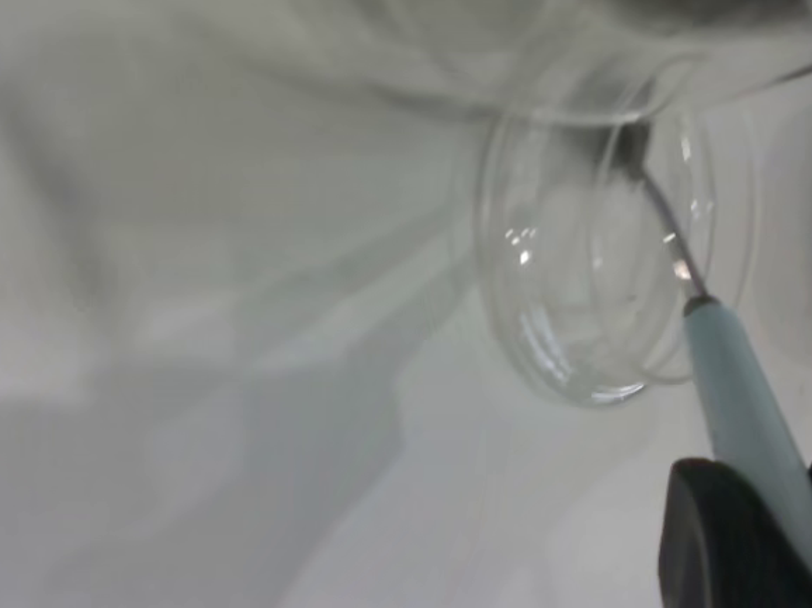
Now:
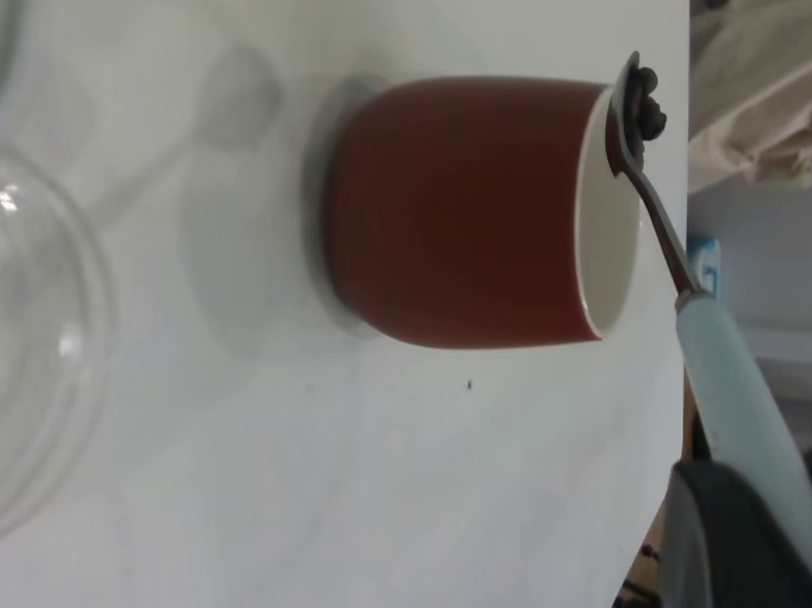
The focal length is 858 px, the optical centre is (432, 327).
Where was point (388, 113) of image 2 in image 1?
out of view
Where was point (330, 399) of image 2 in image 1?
[810, 402]
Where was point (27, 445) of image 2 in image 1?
[648, 335]
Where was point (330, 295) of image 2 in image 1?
out of view
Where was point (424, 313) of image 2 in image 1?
out of view
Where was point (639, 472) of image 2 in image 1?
out of view
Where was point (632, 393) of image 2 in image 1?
out of view
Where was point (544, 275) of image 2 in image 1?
out of view
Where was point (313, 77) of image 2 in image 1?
out of view
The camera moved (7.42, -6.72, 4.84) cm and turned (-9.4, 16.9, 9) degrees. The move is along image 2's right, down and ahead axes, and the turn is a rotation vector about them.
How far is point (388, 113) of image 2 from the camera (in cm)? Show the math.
Same point in image 1: out of view, so can't triangulate
Estimated depth ~ 28.3 cm
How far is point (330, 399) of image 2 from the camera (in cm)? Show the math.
Same point in image 1: (810, 402)
Lens distortion: small
Corrected for the turn = (810, 402) rotated by (9.4, -16.9, -9) degrees = (533, 224)
Disparity in x = 533 - 330 = 203 px
Pixels from centre = 533 - 432 = 101 px
Depth = (focal length * move right - pixels from centre * move ahead) / disparity = (858 * 7.42 - 101 * 4.84) / 203 = (6366.36 - 488.84) / 203 = 5877.52 / 203 = 29.0 cm
